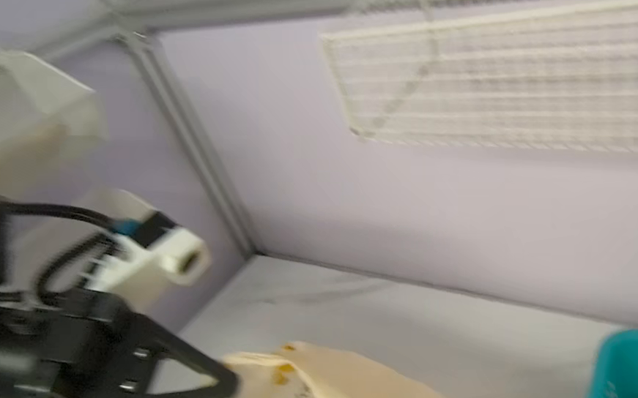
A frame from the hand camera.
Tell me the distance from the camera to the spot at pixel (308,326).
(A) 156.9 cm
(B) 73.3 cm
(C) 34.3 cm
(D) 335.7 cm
B
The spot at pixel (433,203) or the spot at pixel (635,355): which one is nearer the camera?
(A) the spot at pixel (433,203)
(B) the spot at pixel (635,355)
B
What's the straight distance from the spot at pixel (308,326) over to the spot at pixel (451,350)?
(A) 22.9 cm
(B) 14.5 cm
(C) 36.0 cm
A
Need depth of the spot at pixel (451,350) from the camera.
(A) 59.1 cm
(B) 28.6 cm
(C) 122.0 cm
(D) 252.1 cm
A
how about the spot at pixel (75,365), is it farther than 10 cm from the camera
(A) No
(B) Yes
B
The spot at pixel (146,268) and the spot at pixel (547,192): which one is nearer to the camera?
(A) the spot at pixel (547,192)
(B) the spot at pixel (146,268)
B
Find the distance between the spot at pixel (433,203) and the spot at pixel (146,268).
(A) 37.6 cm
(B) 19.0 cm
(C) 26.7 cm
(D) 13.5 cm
A
